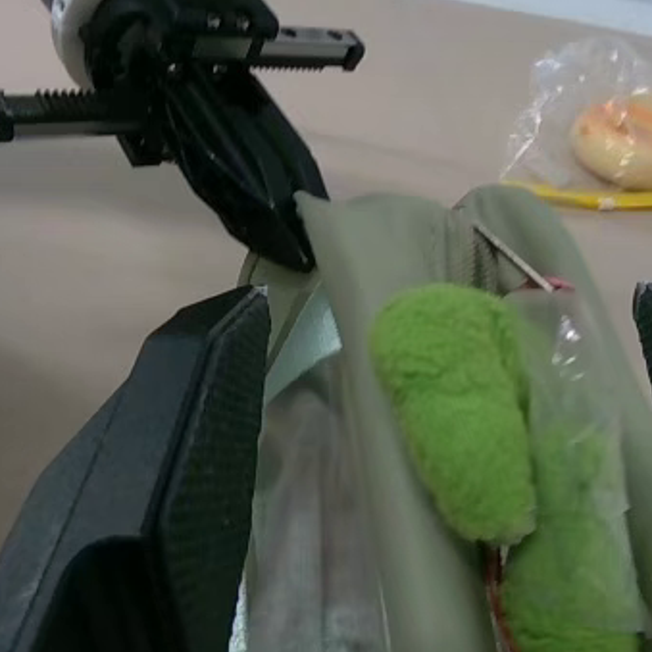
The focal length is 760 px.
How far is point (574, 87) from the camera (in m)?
0.54
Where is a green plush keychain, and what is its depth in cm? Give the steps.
Location: (502, 485)
Edge pixels: (451, 524), (604, 438)
Apparent span = √((604 - 451)² + (524 - 438)²) = 176 px
Physical span ≈ 2.8 cm
Distance = focal length · physical span / apparent span = 760 · 2.8 / 176 = 12.1 cm
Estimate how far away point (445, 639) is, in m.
0.11
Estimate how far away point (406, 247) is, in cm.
17.0
